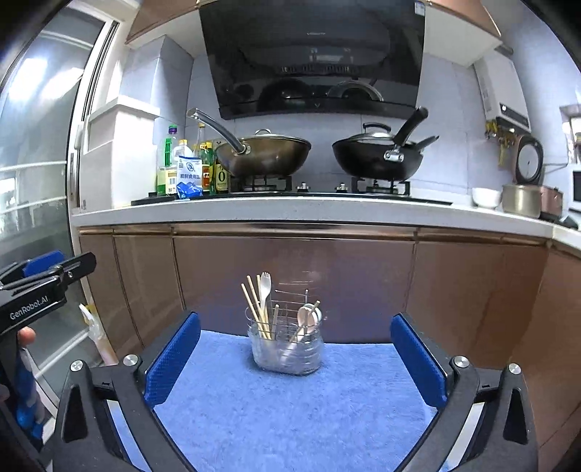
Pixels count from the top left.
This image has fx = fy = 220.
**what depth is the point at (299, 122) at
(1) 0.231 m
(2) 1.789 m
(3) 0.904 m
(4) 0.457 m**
(3) 0.904 m

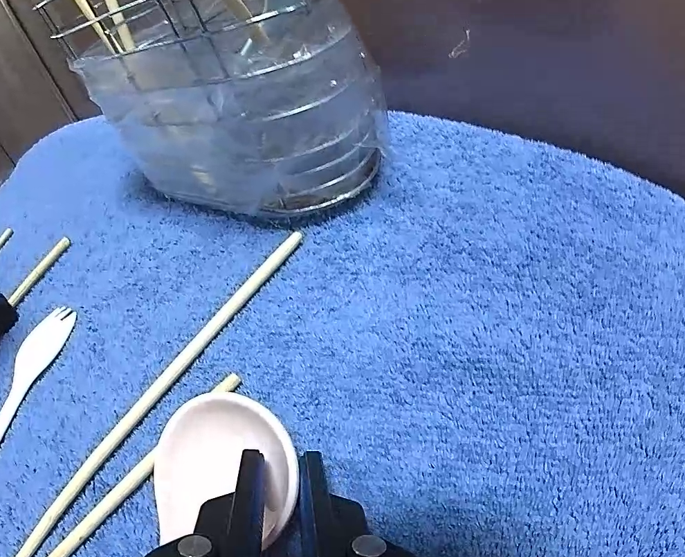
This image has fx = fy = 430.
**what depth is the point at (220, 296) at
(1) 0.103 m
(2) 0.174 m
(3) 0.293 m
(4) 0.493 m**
(2) 0.174 m

